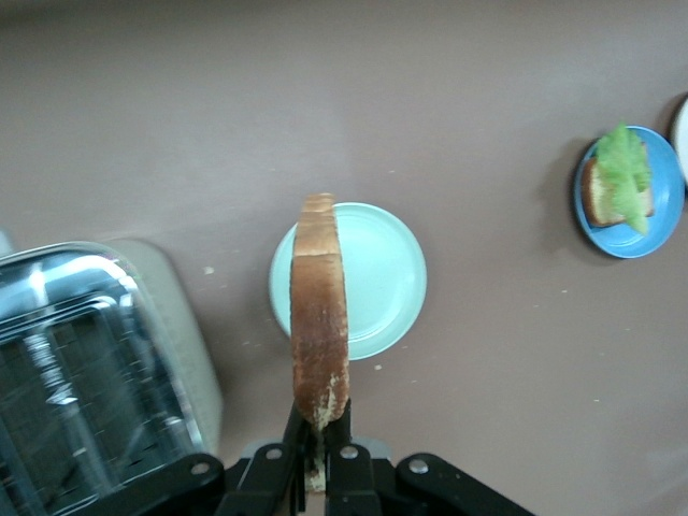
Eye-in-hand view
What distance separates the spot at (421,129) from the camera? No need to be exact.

Roughly 56 centimetres.

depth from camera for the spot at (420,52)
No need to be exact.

Roughly 55 centimetres.

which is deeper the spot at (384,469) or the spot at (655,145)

The spot at (655,145).

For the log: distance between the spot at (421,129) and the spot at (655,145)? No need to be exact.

Roughly 38 centimetres.

